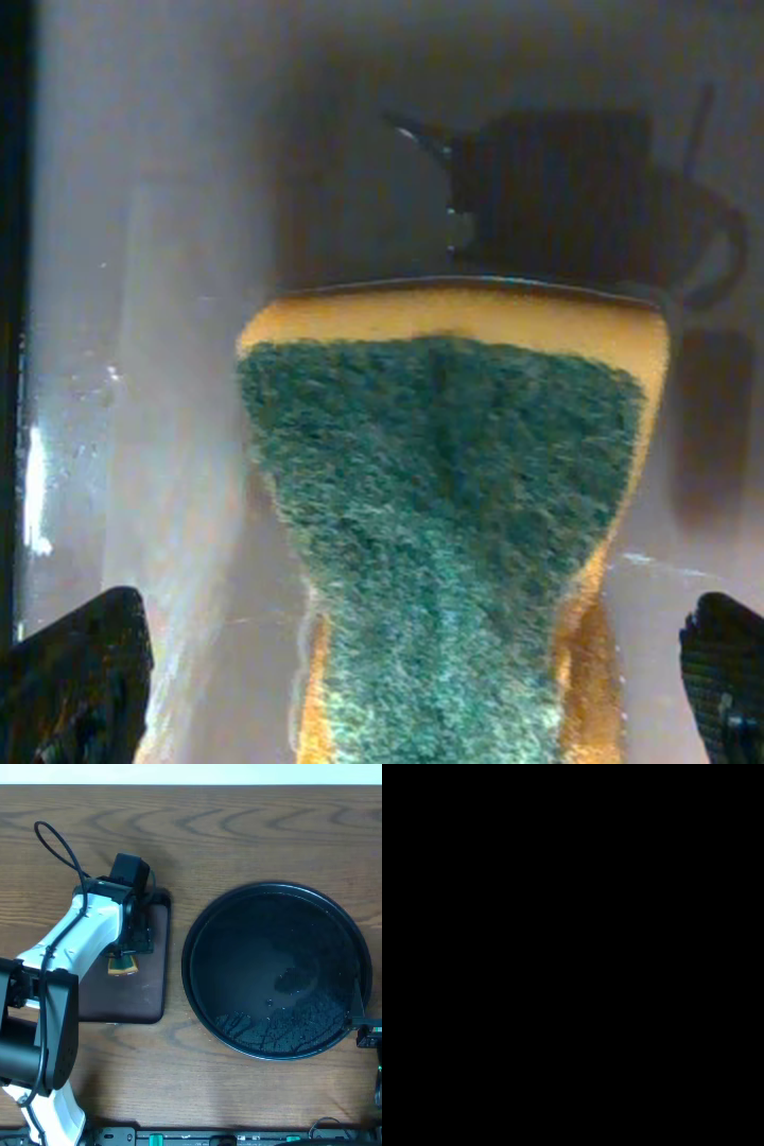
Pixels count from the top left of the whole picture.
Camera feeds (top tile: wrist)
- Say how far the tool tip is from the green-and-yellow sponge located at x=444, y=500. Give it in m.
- The fingertips are 0.023 metres from the green-and-yellow sponge located at x=444, y=500.
